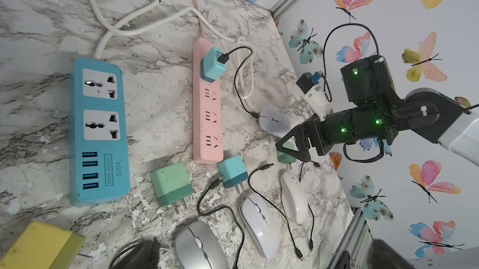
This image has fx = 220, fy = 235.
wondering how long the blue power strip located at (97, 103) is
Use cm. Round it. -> 16 centimeters, roughly.
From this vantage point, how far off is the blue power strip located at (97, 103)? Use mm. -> 251 millimeters, roughly.
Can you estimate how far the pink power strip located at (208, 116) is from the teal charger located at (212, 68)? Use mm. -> Best guess: 77 millimeters.
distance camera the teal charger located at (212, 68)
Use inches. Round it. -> Around 14 inches.
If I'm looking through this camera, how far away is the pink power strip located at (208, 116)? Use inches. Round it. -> Depth: 14 inches.
